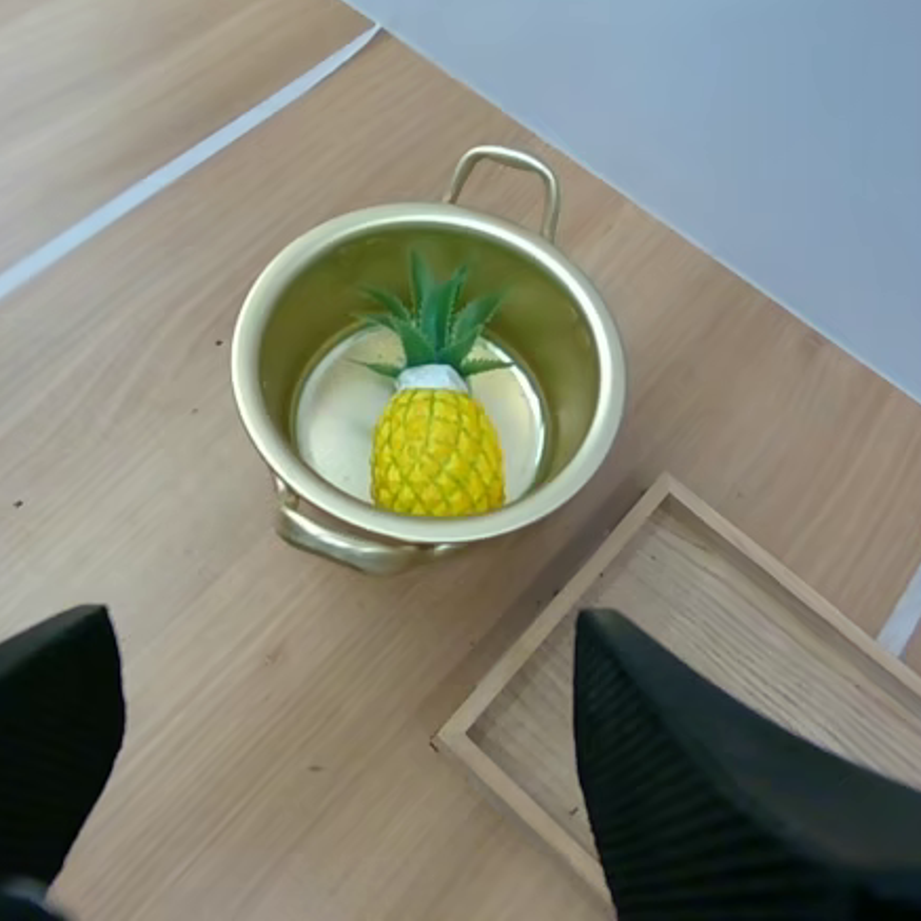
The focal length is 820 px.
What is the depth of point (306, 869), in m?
0.318
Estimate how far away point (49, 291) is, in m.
0.426
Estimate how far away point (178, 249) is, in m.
0.446
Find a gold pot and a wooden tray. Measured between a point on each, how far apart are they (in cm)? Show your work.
Gold pot: at (310, 405), depth ~ 40.1 cm
Wooden tray: at (675, 567), depth ~ 38.0 cm
Difference across the image ~ 18.8 cm
Depth difference = 40.1 - 38.0 = 2.1 cm
Straight-line distance = sqrt(difference across the image**2 + depth difference**2) = sqrt(18.8**2 + 2.1**2) = 18.9 cm
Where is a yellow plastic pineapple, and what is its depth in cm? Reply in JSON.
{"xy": [437, 445], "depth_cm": 34.4}
